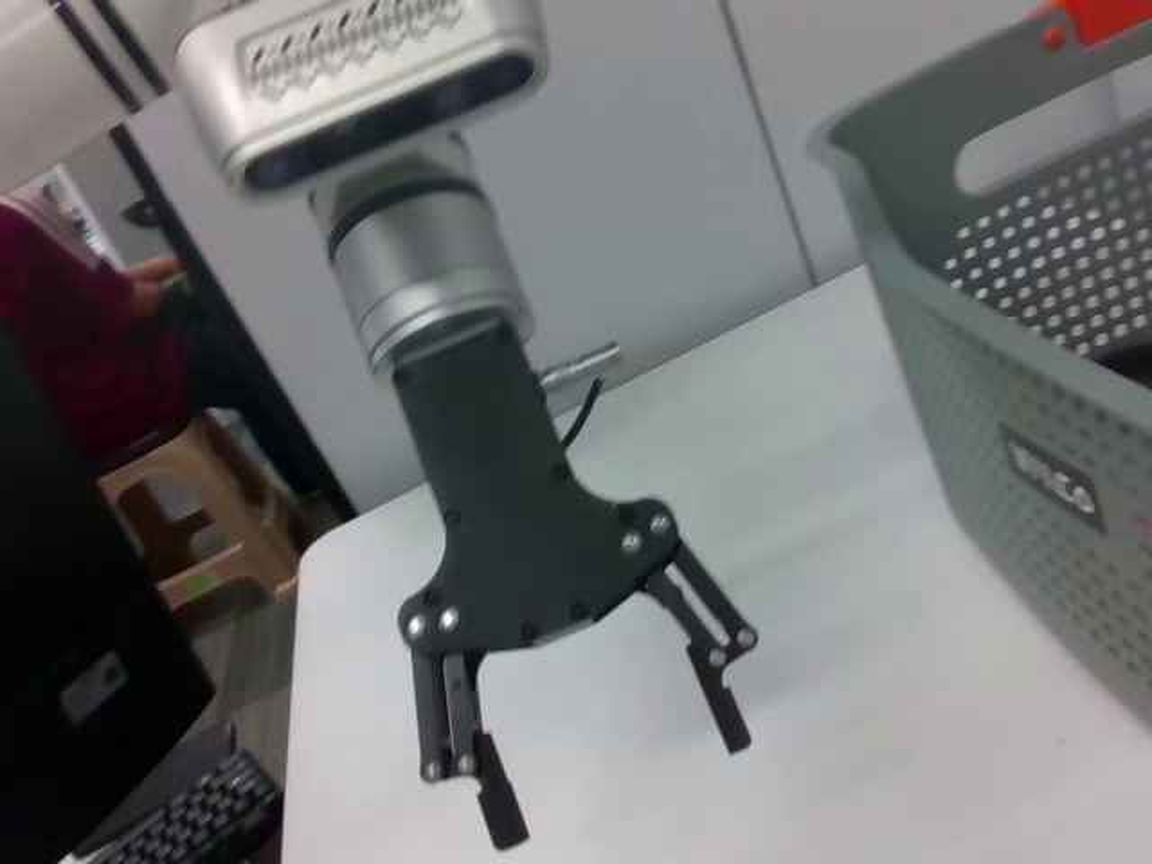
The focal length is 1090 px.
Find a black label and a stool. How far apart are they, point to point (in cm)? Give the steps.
Black label: pixel (1050, 476), depth ~ 34.4 cm
Stool: pixel (198, 454), depth ~ 218.7 cm
Offset in the image plane ~ 91.8 cm
Depth offset = 218.7 - 34.4 = 184.3 cm
Straight-line distance = sqrt(offset in the image plane**2 + depth offset**2) = sqrt(91.8**2 + 184.3**2) = 205.9 cm
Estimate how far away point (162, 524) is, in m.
2.381
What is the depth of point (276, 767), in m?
1.739
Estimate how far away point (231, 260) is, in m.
0.752
